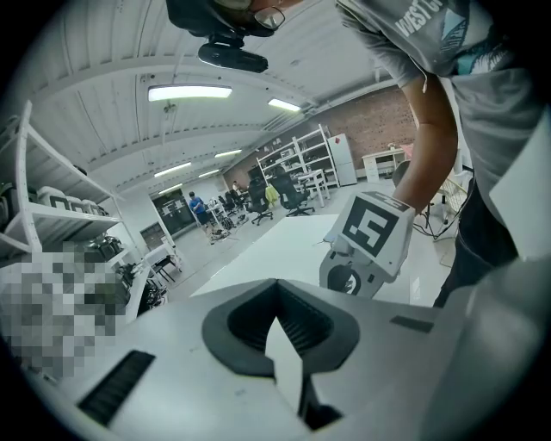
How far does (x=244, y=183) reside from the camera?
6244 millimetres

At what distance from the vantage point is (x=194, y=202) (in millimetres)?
3852

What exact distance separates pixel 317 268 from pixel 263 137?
5636 millimetres

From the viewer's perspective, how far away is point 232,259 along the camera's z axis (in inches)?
85.06

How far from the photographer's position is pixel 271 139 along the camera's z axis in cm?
461.2

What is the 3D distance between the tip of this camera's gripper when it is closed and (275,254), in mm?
365

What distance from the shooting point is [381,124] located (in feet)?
8.28

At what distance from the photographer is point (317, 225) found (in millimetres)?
556

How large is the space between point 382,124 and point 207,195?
695.5cm

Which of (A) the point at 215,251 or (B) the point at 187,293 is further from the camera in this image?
(A) the point at 215,251

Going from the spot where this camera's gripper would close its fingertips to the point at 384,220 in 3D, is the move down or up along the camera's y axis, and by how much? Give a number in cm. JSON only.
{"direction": "up", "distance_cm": 5.1}

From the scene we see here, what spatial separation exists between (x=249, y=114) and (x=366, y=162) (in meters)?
3.43

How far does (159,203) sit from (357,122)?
787.9 cm

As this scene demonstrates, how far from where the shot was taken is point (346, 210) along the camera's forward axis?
0.14 metres

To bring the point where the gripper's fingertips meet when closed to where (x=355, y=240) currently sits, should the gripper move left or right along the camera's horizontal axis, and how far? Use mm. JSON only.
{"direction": "right", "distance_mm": 85}

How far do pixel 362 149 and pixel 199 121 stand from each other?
4457 mm

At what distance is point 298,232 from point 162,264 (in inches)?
114.42

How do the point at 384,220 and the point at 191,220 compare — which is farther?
the point at 191,220

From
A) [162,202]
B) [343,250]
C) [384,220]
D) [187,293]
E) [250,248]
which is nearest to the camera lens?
[384,220]

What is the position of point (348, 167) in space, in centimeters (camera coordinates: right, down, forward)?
(212.5, -146.1, 335.0)

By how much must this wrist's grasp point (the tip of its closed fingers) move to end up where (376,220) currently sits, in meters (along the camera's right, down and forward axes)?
(0.093, -0.050, 0.000)

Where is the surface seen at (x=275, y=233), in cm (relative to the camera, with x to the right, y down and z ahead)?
(0.4, 7.8, 61.9)

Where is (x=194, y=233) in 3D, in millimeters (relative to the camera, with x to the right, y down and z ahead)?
(-3419, 684, 4961)

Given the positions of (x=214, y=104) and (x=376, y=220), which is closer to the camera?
(x=376, y=220)

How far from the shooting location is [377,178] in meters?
3.00

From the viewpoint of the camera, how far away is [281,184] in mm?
2325

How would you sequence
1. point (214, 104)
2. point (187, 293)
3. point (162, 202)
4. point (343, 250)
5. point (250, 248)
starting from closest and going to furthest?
1. point (343, 250)
2. point (250, 248)
3. point (187, 293)
4. point (214, 104)
5. point (162, 202)
